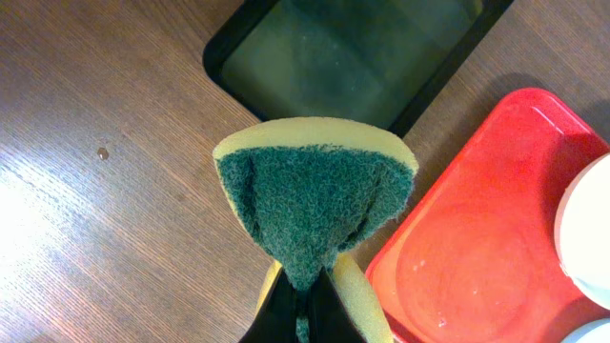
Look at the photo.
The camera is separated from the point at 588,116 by 0.350 meters.
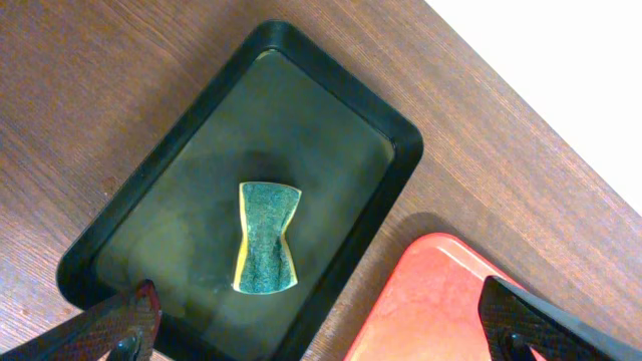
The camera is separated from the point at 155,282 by 0.270 meters.
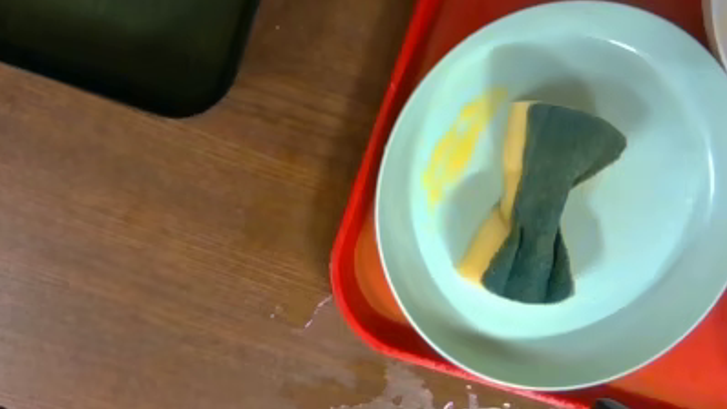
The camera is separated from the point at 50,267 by 0.278 meters.
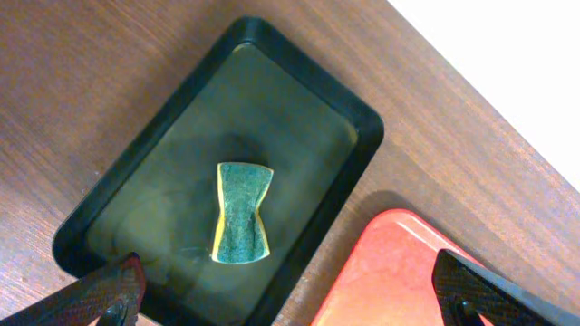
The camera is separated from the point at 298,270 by 0.289 meters.
